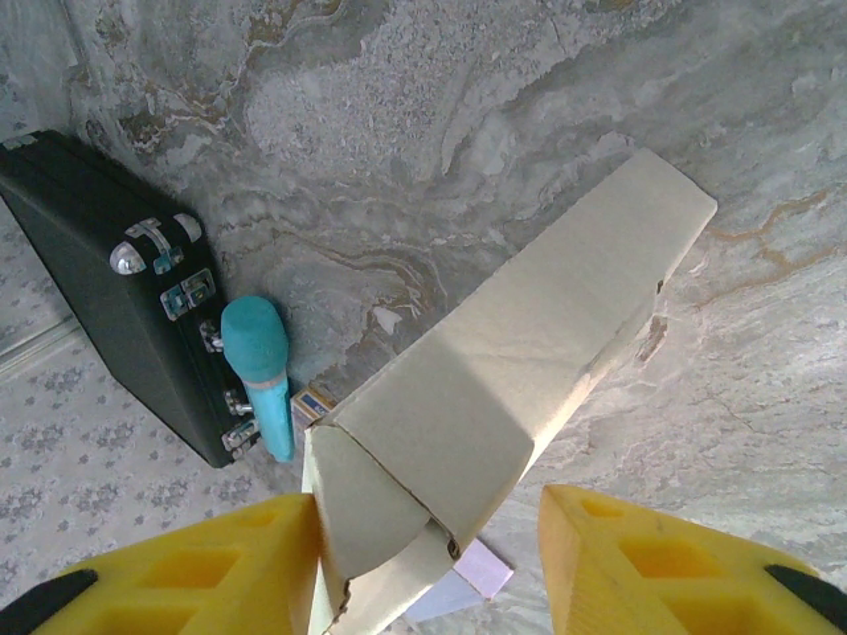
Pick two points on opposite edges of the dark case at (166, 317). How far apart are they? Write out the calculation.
Physical size ≈ 29.7 cm
Edge pixels: (53, 132), (234, 427)
Size in pixels = √((234 - 53)² + (427 - 132)²) = 346 px
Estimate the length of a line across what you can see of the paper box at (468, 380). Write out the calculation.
Physical size ≈ 3.1 cm
Edge pixels: (419, 341), (547, 443)
Size in pixels = √((547 - 419)² + (443 - 341)²) = 164 px
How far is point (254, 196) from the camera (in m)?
0.308
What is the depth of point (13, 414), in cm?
70.5
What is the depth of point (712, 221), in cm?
15.4
